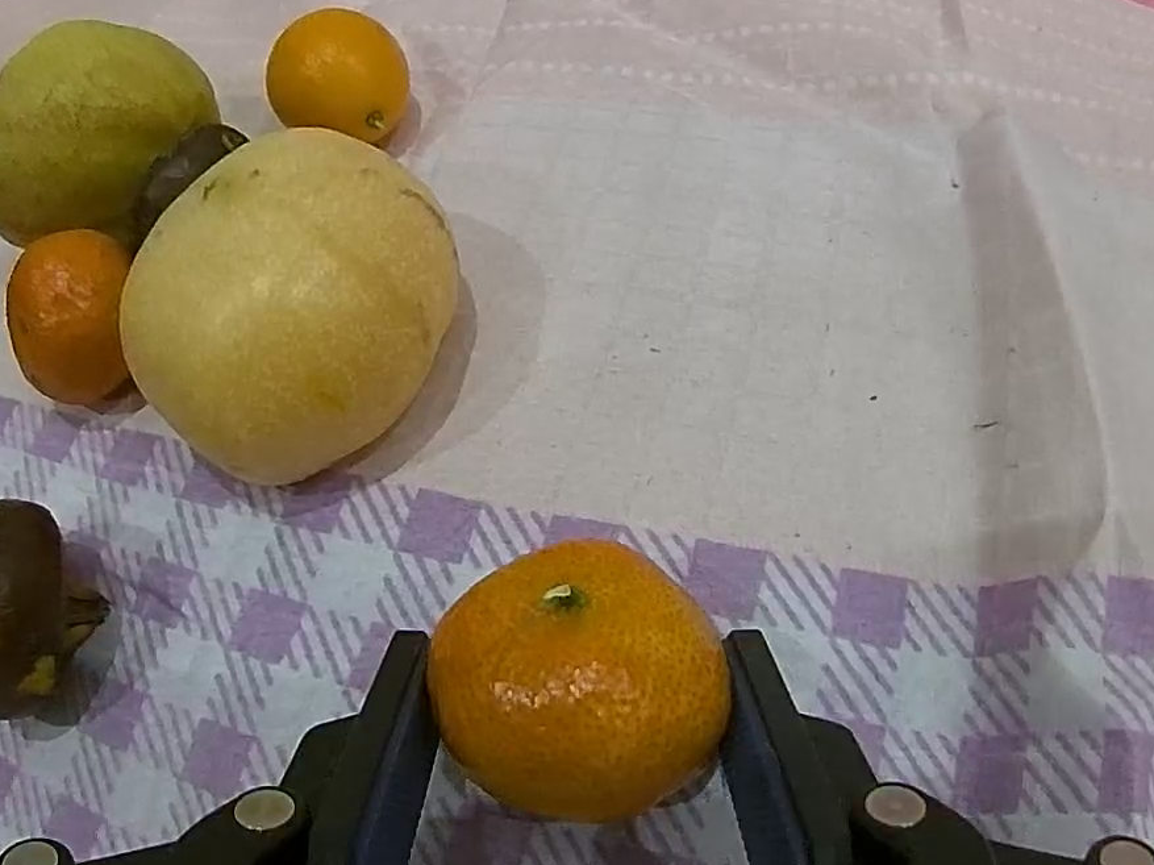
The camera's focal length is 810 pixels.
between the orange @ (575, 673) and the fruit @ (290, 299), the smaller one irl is the orange.
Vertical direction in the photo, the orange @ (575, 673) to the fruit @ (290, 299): up.
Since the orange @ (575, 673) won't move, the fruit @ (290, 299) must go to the right in the image to meet it.
